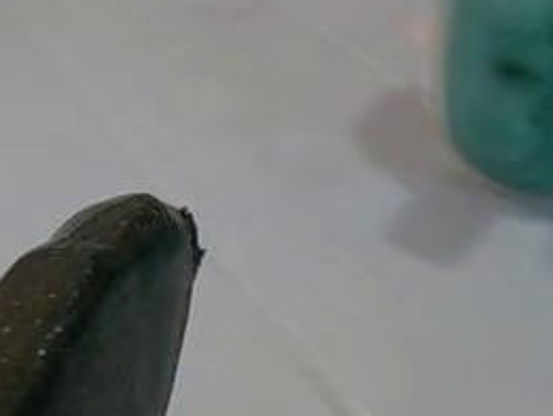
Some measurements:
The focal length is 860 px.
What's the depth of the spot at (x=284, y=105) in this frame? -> Approx. 314 mm
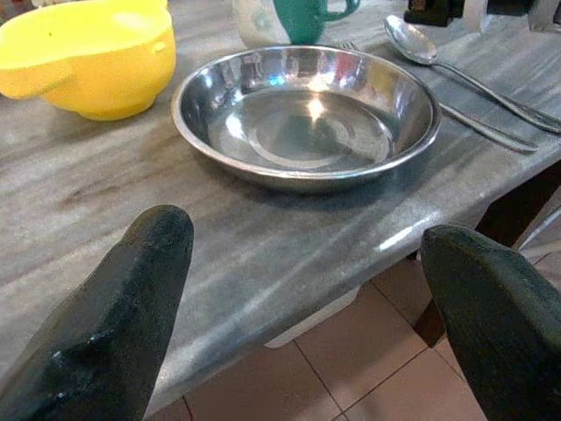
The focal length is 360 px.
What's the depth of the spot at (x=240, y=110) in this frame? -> Approx. 249 mm
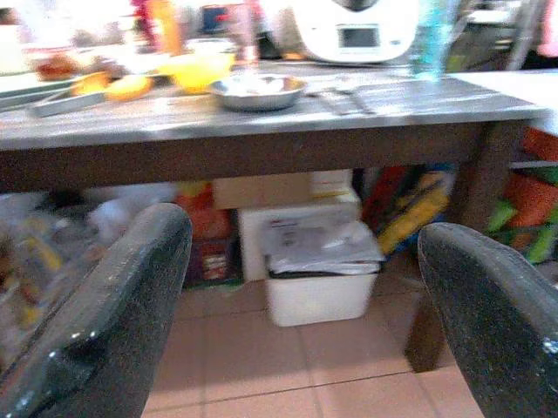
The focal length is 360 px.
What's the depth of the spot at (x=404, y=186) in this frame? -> Approx. 1080 mm
